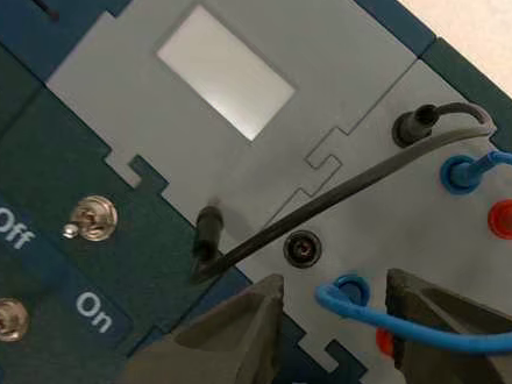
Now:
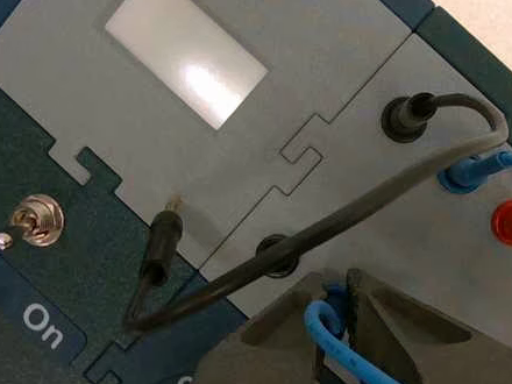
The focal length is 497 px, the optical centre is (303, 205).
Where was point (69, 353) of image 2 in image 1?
[116, 336]
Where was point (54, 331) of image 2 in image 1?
[104, 316]
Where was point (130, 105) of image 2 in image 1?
[177, 119]
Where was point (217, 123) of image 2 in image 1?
[251, 135]
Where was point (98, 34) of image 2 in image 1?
[151, 60]
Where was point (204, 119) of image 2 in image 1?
[240, 131]
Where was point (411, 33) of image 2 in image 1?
[416, 59]
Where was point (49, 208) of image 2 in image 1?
[105, 207]
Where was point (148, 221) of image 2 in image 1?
[192, 218]
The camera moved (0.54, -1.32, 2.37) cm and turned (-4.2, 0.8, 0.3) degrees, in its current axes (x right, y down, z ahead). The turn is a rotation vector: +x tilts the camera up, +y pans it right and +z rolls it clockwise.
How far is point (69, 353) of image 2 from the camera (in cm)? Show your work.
In image 1: (116, 336)
Lens distortion: small
With the camera's turn undone = (116, 336) rotated by (4.2, -0.8, -0.3) degrees = (112, 299)
Parallax in y = 299 − 353 = -54 px
Pixels from centre = 299 − 205 = 94 px
Depth = (focal length × move down − pixels from centre × move ahead) ÷ parallax = (497 × (-1.32) − 94 × 2.37) ÷ (-54) = (-656.04 − 222.78) ÷ (-54) = -878.82 ÷ (-54) = 16.3 cm
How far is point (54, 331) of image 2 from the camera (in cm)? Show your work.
In image 1: (104, 316)
Lens distortion: small
With the camera's turn undone = (104, 316) rotated by (4.2, -0.8, -0.3) degrees = (99, 280)
Parallax in y = 280 − 331 = -51 px
Pixels from centre = 280 − 205 = 75 px
Depth = (focal length × move down − pixels from centre × move ahead) ÷ parallax = (497 × (-1.32) − 75 × 2.37) ÷ (-51) = (-656.04 − 177.75) ÷ (-51) = -833.79 ÷ (-51) = 16.3 cm
